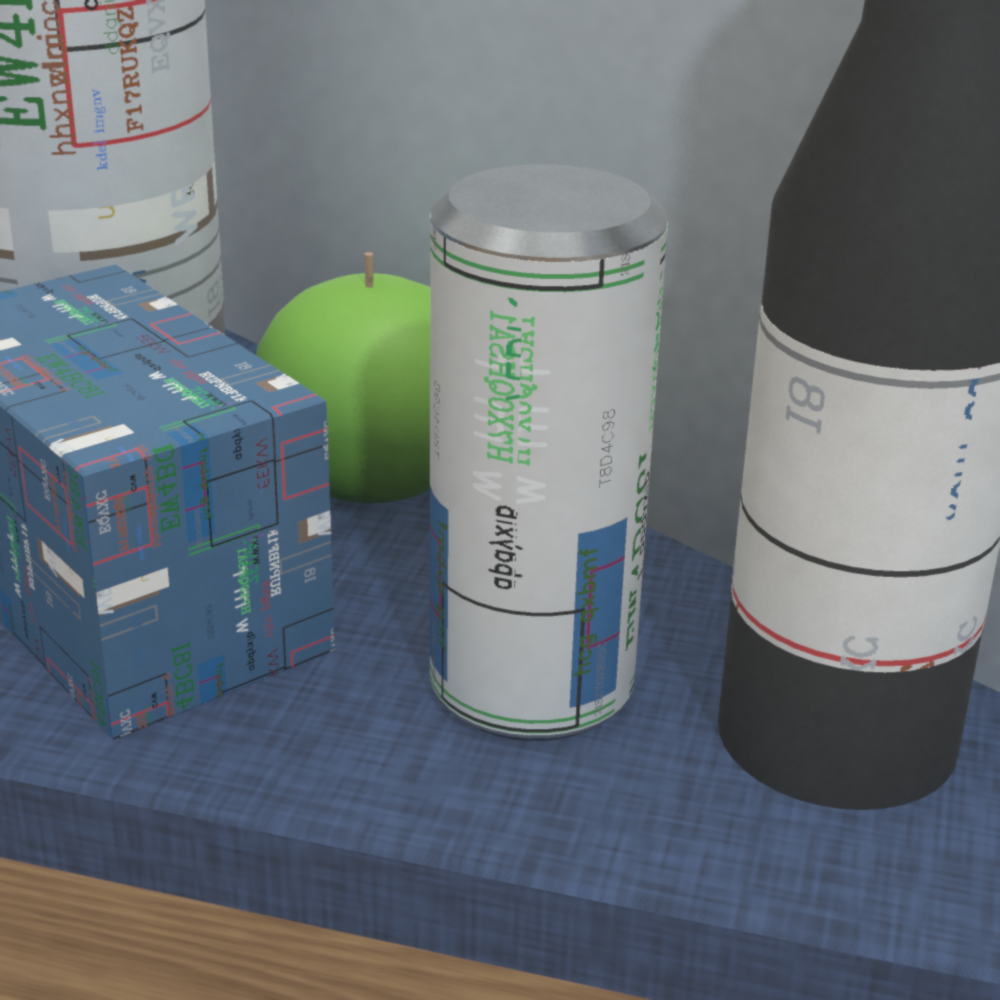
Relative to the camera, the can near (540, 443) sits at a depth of 37.9cm.
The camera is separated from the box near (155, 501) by 39.9cm.
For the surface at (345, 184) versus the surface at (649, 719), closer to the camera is the surface at (649, 719).
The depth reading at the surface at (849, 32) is 41.0cm.
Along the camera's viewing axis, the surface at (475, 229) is 36.4cm out.
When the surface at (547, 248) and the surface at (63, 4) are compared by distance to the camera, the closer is the surface at (547, 248).
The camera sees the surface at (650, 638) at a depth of 46.6cm.
